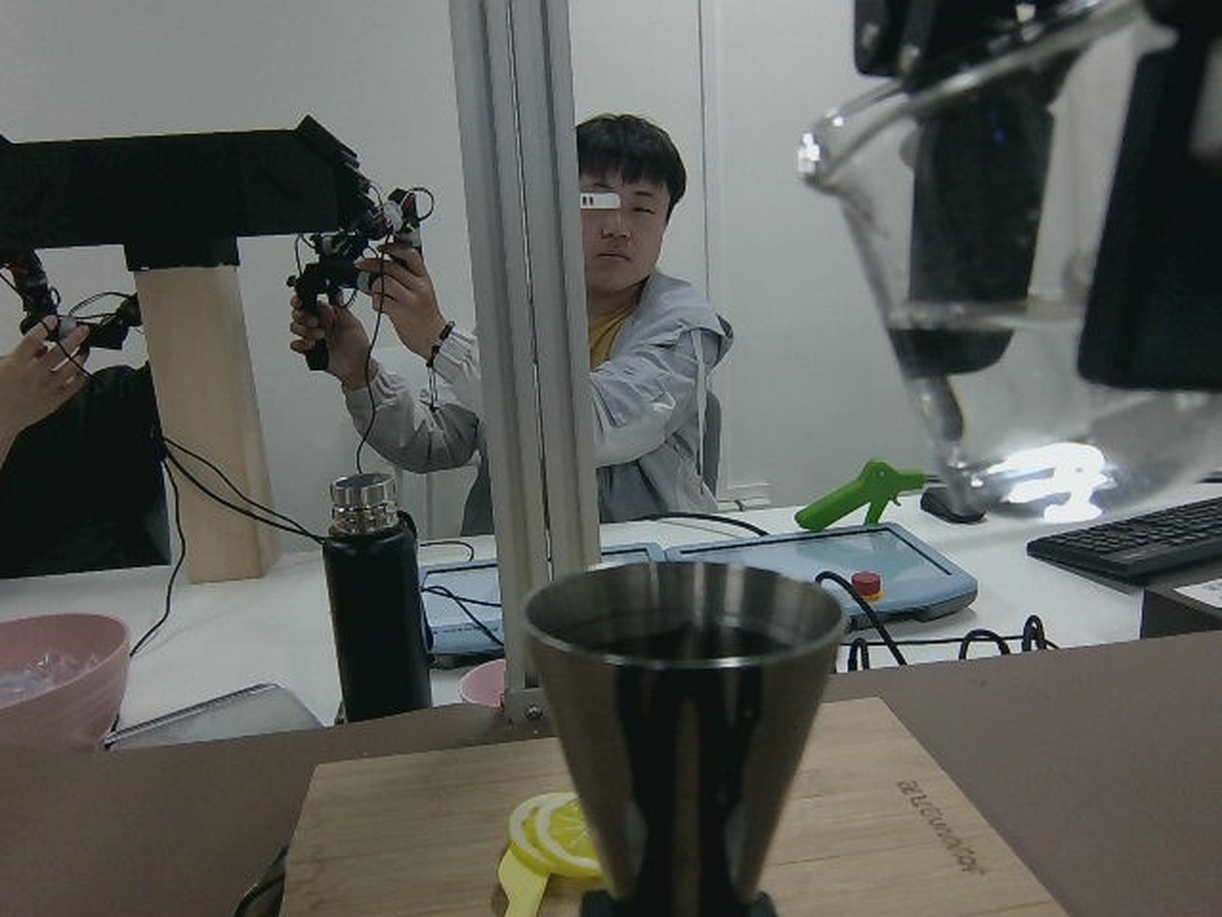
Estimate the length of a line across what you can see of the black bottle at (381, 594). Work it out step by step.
Real size ≈ 6.8 cm
Opposite edges: (330, 600), (419, 590)
Apparent size = √((419 - 330)² + (600 - 590)²) = 90 px
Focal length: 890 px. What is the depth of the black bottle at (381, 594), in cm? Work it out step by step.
Distance from the camera = focal length · real size / apparent size = 890 · 6.8 / 90 = 67.2 cm
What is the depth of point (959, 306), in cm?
17.8
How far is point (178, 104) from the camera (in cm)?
218.7
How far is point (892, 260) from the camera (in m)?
0.18
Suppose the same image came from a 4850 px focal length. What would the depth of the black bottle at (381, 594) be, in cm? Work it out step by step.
Distance from the camera = focal length · real size / apparent size = 4850 · 6.8 / 90 = 366.4 cm
